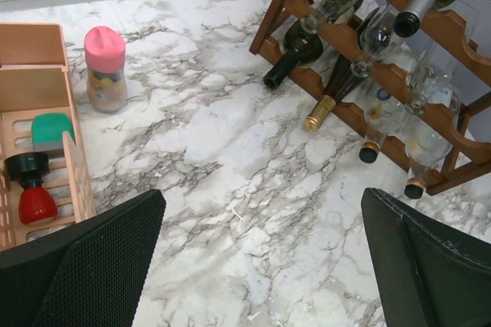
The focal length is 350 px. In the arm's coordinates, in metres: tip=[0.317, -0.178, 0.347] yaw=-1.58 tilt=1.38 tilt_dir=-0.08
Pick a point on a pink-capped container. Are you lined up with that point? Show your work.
Pink-capped container: at (104, 42)
Going straight down, the gripper lands at: (169, 289)
Error right in the picture ≈ -0.118 m
Error up in the picture ≈ 0.230 m
Picture right, in the arm's axes = (cos(yaw), sin(yaw)) = (cos(-1.58), sin(-1.58)) = (-0.009, -1.000)
Picture up, in the arm's axes = (-sin(yaw), cos(yaw)) = (1.000, -0.009)
Move = error right × picture right + error up × picture up = -0.118 × (-0.009, -1.000) + 0.230 × (1.000, -0.009) = (0.231, 0.116) m
Target = tip + move = (0.317, -0.178) + (0.231, 0.116) = (0.548, -0.062) m
Distance to move = √(0.231² + 0.116²) = 0.258 m
Lined up (within 0.02 m)? 0.258 ≥ 0.02, so no
